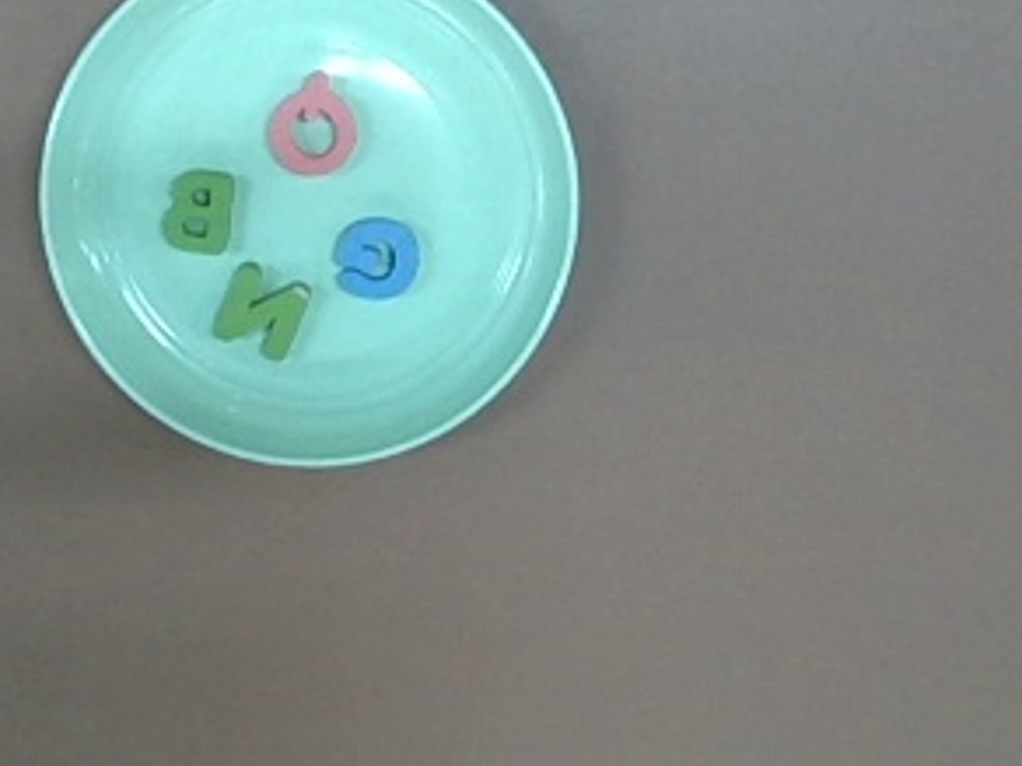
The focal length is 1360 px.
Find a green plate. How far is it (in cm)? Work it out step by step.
Location: (309, 162)
Opposite edges: (40, 199), (575, 199)
Size in pixels = 575 − 40 = 535 px
Physical size ≈ 19.8 cm
Distance = focal length × physical size / size in pixels = 1360 × 19.8 / 535 = 50.3 cm
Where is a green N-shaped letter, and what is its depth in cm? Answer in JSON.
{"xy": [253, 309], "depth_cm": 52.5}
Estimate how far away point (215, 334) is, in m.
0.528
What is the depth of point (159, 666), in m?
0.565
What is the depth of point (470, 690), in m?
0.569
